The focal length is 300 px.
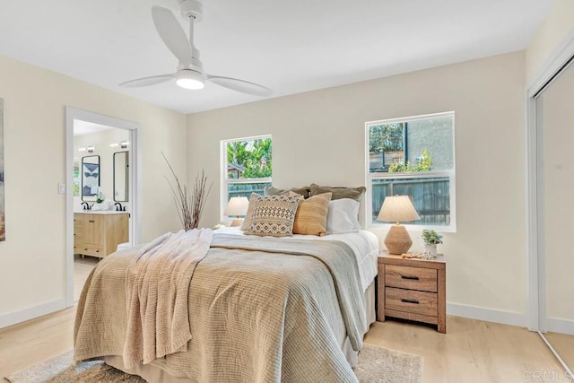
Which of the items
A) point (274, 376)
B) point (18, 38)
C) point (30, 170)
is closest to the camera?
point (274, 376)

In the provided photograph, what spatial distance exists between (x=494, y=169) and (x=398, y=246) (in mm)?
1096

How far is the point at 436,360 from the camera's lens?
203 cm

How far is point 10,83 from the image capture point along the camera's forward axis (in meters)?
2.68

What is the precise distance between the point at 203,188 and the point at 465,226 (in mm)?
3321

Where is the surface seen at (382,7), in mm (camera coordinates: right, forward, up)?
(638, 1984, 1228)

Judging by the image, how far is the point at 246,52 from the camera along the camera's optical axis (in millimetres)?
2592

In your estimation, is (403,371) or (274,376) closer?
(274,376)

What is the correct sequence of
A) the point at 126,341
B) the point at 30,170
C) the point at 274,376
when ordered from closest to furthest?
the point at 274,376 < the point at 126,341 < the point at 30,170

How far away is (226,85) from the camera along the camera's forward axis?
7.43 ft

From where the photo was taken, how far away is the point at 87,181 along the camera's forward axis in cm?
583

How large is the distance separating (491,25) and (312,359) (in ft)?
8.46

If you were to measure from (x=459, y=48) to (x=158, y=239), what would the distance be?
9.51 ft

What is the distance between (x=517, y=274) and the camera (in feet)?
8.52

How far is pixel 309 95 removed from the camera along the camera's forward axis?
3.55 metres

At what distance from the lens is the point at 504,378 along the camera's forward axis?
1.82 m

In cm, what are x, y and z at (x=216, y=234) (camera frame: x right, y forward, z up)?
(-61, 259, -38)

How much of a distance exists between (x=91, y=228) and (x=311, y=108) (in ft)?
13.6

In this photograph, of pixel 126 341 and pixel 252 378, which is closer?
pixel 252 378

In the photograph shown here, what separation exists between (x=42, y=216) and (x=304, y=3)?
10.1 feet

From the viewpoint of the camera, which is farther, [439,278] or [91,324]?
[439,278]

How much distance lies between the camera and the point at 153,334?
1561 mm

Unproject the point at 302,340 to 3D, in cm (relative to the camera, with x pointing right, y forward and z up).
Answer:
(7, 130, -65)
